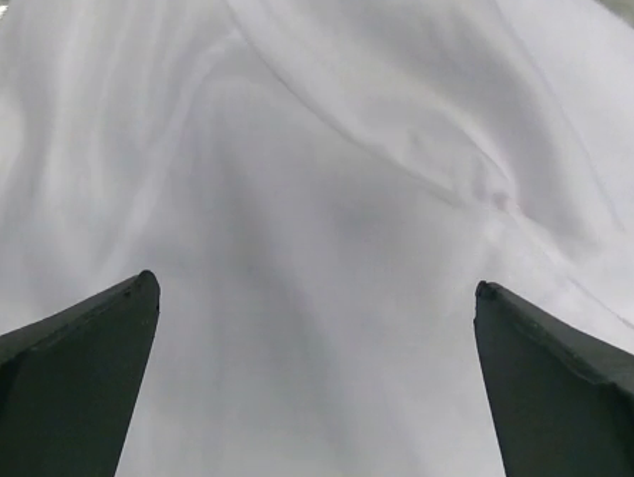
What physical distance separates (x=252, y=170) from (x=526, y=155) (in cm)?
14.2

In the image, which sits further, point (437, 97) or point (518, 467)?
point (437, 97)

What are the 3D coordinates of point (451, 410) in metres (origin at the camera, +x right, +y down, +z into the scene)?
(0.073, 0.094, 0.302)

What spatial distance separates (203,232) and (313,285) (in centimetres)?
5.7

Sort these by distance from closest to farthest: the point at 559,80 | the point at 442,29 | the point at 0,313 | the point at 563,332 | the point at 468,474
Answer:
the point at 563,332
the point at 0,313
the point at 442,29
the point at 559,80
the point at 468,474

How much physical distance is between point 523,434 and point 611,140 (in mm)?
239

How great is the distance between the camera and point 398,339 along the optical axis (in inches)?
11.16

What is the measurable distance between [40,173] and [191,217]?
0.061 m

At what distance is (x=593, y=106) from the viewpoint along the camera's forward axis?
287mm

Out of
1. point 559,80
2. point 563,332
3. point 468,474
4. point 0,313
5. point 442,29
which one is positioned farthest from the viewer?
point 468,474

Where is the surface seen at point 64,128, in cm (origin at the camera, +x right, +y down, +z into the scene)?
(-9.9, -4.3, 22.0)

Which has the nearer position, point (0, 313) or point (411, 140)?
point (0, 313)

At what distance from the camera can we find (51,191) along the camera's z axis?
0.224 metres

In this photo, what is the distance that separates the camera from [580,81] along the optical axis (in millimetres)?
282

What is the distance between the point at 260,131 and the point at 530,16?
0.146 meters

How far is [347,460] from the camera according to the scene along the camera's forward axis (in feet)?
0.952

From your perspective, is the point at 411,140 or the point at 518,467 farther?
the point at 411,140

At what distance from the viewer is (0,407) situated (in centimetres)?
8.4

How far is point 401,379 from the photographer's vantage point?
289 millimetres

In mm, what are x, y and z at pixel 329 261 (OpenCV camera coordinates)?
(6, 11, 264)

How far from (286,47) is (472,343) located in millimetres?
179

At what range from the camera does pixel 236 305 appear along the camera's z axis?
256mm

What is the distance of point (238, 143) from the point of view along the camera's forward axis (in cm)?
24.0
